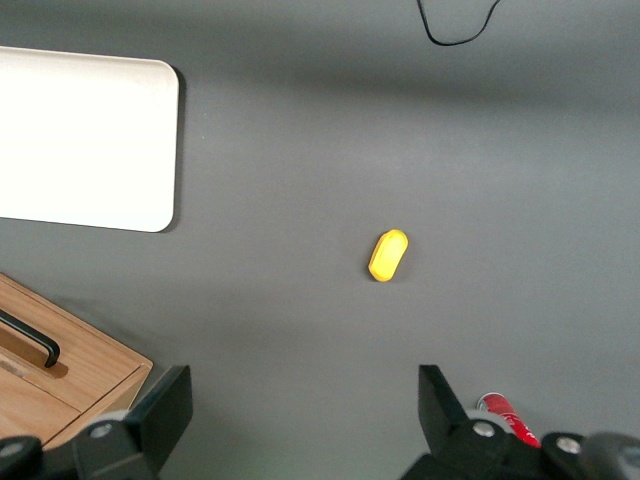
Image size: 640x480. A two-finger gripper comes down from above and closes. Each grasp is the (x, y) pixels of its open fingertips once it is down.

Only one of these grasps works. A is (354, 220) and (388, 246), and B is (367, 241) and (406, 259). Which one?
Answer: B

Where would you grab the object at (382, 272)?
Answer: [[369, 245], [402, 261]]

